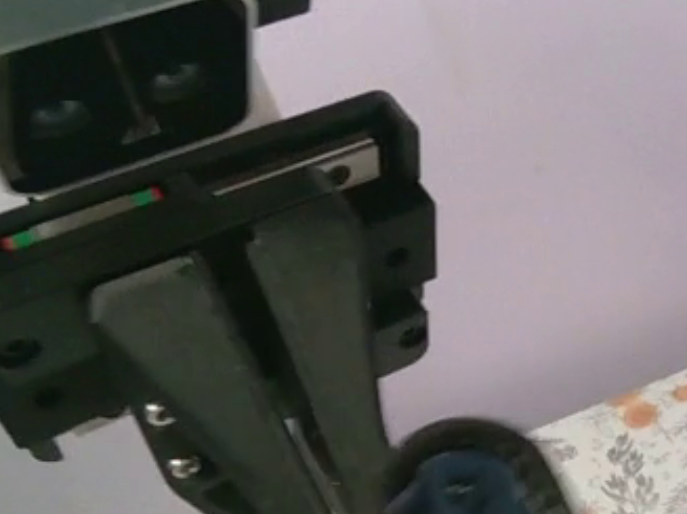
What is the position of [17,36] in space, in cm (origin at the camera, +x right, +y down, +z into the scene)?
(-4.2, -2.8, 12.9)

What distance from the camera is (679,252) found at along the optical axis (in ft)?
2.286

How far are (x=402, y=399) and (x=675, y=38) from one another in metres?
0.358

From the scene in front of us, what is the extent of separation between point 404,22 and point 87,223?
1.596 ft

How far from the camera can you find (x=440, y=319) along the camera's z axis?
0.727m

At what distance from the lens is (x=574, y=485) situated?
640 mm

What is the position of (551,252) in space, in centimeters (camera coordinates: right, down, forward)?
(16.5, -0.3, 70.0)

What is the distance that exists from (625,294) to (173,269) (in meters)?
0.603

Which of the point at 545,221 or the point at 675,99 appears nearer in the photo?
the point at 675,99

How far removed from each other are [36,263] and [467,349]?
0.590 m

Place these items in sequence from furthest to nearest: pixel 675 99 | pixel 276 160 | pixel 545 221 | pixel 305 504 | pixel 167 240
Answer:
pixel 545 221
pixel 675 99
pixel 276 160
pixel 167 240
pixel 305 504

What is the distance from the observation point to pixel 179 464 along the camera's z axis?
0.183 m

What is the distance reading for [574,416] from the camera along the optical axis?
0.707 metres

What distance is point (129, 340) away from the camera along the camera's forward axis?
164 mm

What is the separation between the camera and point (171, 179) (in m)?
0.185

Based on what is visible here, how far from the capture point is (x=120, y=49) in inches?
5.39

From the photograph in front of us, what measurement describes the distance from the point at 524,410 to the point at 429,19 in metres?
0.336

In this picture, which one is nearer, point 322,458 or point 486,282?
point 322,458

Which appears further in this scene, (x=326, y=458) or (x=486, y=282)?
(x=486, y=282)

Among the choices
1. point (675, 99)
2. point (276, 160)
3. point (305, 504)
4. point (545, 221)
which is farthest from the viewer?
point (545, 221)

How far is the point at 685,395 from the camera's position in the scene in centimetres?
66.7

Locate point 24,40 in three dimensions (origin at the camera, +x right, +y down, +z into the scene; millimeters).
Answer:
(-41, -28, 129)

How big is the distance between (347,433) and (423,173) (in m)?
0.528
